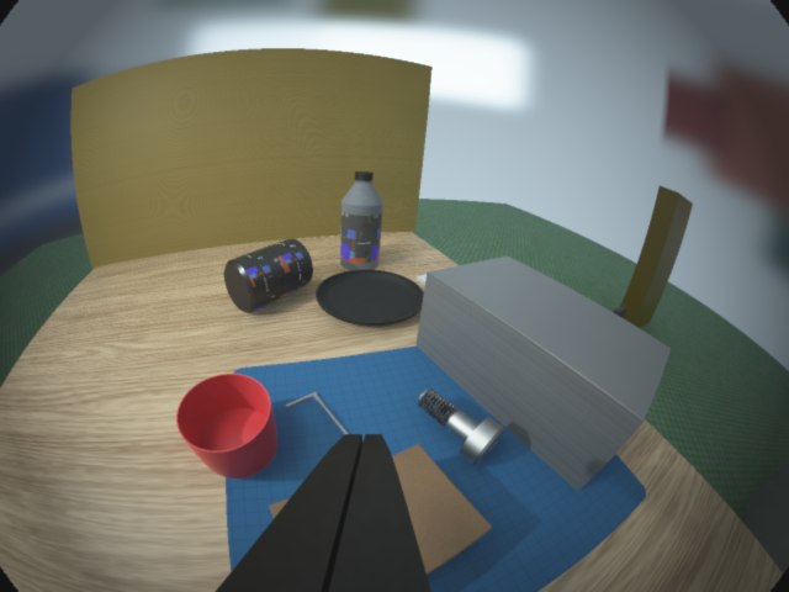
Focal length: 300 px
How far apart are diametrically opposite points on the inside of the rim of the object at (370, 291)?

~14.5 centimeters

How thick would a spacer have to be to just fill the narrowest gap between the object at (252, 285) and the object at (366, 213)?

~9.1 centimeters

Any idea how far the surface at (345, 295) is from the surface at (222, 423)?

~25.1 centimeters

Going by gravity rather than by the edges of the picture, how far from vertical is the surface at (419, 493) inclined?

~90°

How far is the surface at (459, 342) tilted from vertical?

~0°

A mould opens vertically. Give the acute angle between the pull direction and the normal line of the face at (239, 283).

~89°

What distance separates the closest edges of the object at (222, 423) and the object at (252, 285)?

~14.1 centimeters

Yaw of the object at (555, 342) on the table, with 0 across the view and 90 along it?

~57°

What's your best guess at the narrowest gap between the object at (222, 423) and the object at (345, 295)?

~15.1 centimeters

